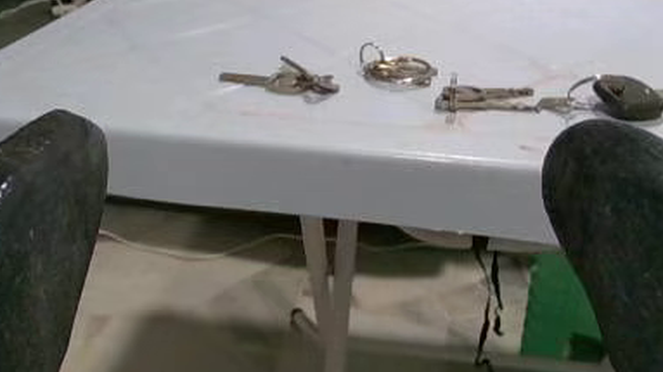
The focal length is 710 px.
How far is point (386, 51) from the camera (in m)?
0.50
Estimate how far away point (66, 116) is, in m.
0.10
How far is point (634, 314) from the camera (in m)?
0.08
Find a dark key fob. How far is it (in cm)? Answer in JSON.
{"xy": [627, 99], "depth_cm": 38.4}
